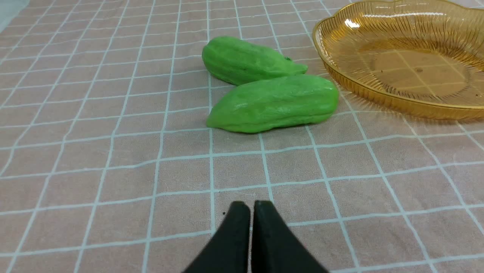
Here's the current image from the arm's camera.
(1) Need to know how long the cucumber seen at (x=289, y=101) is before moving on.
A. 7.0 cm
B. 12.6 cm
C. 2.2 cm
D. 3.9 cm
Solution: B
(2) Let's figure out how wide the cucumber seen at (x=289, y=101) is.
A. 2.6 cm
B. 4.6 cm
Solution: B
(3) Tell me how far into the scene the cucumber seen at (x=289, y=101) sits, measured from the camera.
A. 65.1 cm
B. 135.2 cm
C. 280.7 cm
D. 31.3 cm
Solution: D
